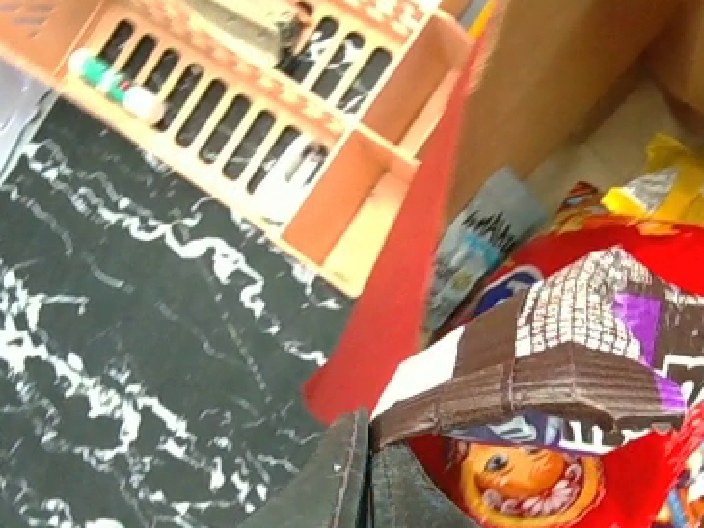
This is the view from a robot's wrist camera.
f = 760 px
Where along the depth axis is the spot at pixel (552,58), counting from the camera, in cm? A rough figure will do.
38
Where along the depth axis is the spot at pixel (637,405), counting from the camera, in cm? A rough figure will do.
12
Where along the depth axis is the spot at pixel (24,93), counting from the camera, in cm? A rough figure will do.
61
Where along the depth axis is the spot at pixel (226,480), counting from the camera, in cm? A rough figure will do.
53
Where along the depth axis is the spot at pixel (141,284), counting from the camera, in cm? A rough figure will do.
57
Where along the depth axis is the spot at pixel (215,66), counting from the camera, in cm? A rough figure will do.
58
